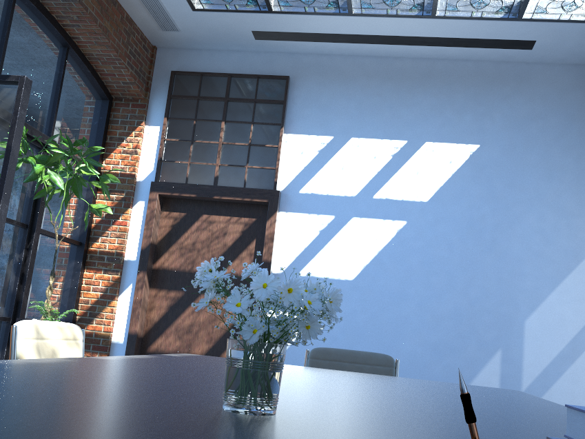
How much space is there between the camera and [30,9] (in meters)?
5.44

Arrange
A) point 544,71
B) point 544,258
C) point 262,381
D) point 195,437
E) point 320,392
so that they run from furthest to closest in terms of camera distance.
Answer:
point 544,71 > point 544,258 > point 320,392 > point 262,381 > point 195,437

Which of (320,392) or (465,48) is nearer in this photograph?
(320,392)

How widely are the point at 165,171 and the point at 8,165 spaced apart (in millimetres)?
2699

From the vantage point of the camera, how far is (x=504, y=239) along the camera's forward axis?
5.97 metres

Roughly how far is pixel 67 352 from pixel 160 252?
12.7ft

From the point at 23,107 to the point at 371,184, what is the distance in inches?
135

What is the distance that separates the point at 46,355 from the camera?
2.56 meters

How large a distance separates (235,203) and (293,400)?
5.11m

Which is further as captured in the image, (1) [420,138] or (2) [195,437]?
(1) [420,138]

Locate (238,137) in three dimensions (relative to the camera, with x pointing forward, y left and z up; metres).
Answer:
(6.57, 0.58, 0.88)

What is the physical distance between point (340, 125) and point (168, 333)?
2828mm

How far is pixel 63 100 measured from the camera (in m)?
6.05

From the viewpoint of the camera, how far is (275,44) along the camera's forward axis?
6.57m

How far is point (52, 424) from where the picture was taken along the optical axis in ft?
2.83

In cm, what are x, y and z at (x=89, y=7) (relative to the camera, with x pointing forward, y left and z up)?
(556, 181, 189)

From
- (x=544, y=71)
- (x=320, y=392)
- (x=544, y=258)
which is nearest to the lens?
(x=320, y=392)

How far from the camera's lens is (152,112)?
6.83 metres

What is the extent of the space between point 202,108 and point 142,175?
975mm

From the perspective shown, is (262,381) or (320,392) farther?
(320,392)

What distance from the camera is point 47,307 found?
15.9 feet

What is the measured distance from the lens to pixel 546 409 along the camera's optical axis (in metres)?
2.06

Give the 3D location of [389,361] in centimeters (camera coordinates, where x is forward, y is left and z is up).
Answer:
(352, -57, -83)
